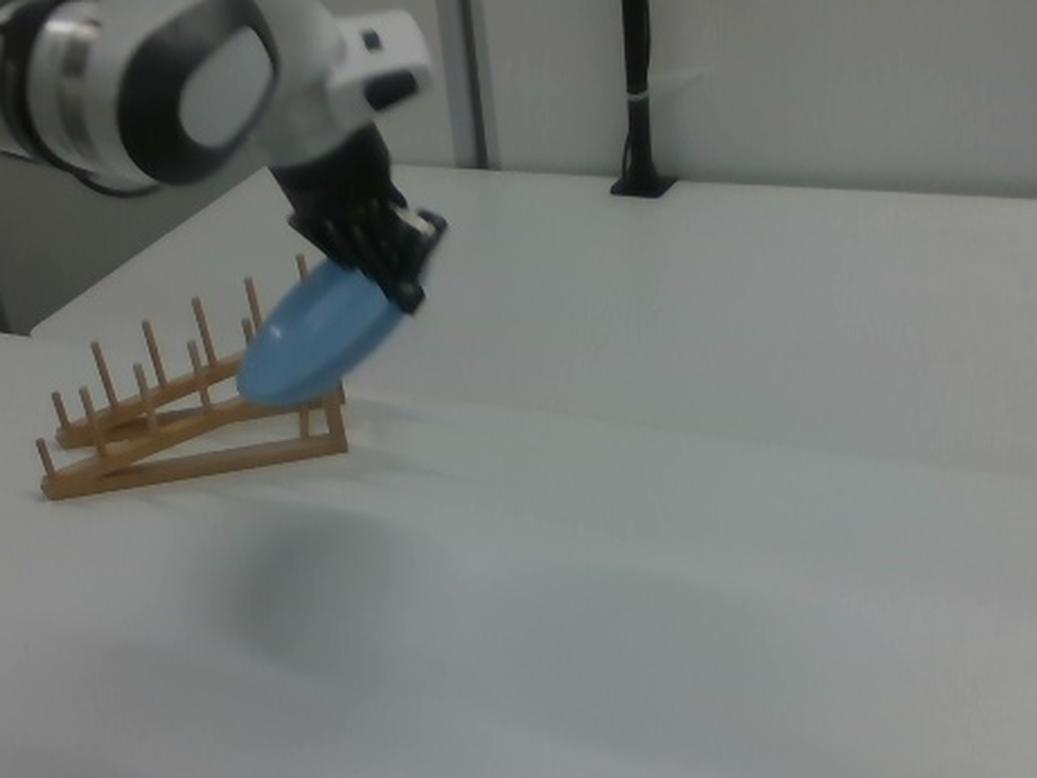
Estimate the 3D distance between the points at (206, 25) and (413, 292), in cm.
29.9
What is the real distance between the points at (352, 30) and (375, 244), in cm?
14.6
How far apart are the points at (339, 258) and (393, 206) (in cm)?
8.7
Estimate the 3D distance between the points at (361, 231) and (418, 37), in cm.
13.5
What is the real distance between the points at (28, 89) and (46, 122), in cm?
2.0
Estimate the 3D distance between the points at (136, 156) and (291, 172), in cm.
15.1
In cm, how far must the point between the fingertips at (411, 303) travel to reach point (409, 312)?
1.5
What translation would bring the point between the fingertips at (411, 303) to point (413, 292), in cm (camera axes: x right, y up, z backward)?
0.2, 0.5, 2.6
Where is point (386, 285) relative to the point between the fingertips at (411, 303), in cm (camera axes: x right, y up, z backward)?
-1.7, 1.0, 2.6
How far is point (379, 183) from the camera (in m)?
0.887
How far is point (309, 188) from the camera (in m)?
0.870
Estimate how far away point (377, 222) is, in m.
0.910
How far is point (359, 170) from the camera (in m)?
0.870
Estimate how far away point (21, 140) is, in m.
0.780
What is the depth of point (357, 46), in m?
0.832
